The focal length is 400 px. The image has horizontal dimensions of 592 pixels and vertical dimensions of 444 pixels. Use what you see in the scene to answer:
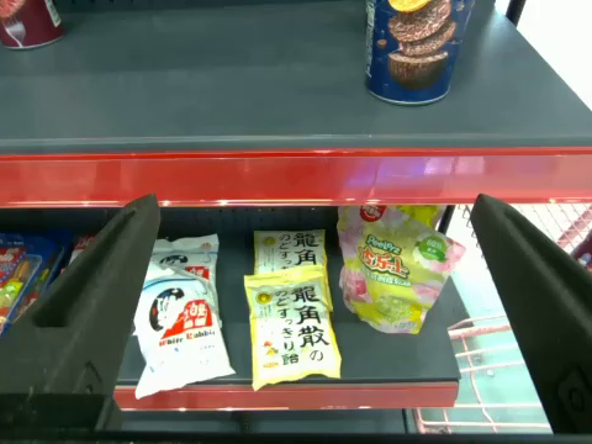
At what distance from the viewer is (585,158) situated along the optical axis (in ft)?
0.913

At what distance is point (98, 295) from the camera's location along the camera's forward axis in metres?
0.084

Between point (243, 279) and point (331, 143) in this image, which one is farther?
point (243, 279)

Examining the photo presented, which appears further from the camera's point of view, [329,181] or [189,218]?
[189,218]

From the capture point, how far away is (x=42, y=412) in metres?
0.060

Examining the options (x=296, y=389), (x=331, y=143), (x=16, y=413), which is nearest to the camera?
(x=16, y=413)

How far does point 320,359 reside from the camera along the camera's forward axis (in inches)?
21.86

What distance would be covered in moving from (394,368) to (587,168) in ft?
1.256

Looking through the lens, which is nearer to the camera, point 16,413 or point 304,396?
point 16,413

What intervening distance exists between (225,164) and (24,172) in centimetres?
14.4

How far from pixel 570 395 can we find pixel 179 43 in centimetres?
42.6

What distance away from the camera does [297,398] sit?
0.555 metres

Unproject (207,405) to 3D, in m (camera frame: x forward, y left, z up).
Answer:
(0.554, 0.122, -0.253)

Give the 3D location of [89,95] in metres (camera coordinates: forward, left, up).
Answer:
(0.328, 0.171, 0.105)

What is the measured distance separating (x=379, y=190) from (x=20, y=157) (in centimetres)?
25.4

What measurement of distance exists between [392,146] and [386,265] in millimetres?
285

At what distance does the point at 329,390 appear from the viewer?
555 mm

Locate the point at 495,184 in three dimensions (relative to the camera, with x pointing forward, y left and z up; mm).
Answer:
(286, -138, 26)

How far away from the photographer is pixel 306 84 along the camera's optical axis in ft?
1.098

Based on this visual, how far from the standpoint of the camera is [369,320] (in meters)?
0.606

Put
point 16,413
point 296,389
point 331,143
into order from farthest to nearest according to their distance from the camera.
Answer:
point 296,389
point 331,143
point 16,413

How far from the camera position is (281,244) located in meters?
0.686

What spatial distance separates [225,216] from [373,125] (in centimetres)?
45.7
